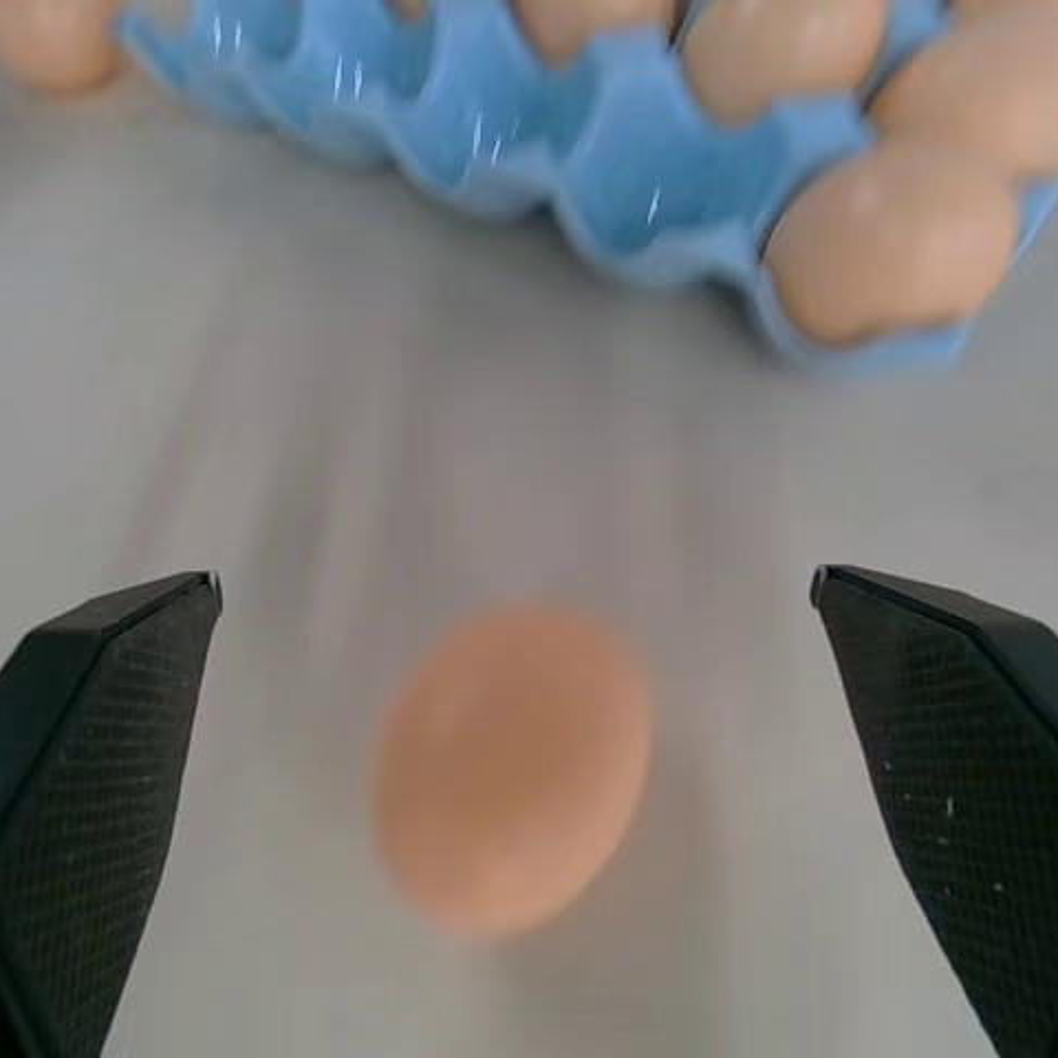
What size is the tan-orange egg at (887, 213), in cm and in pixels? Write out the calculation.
Physical size ≈ 3.7 cm
Edge pixels: (875, 148), (909, 328)
Size in the image = √((909 - 875)² + (328 - 148)²) = 183 px
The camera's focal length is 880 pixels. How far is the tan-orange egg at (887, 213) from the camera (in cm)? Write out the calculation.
Distance from the camera = focal length × physical size / size in the image = 880 × 3.7 / 183 = 17.8 cm
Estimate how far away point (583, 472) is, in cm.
18.7
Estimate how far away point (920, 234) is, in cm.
17.0
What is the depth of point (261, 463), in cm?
20.0
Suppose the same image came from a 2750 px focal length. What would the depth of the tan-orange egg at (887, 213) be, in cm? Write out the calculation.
Distance from the camera = focal length × physical size / size in the image = 2750 × 3.7 / 183 = 55.6 cm
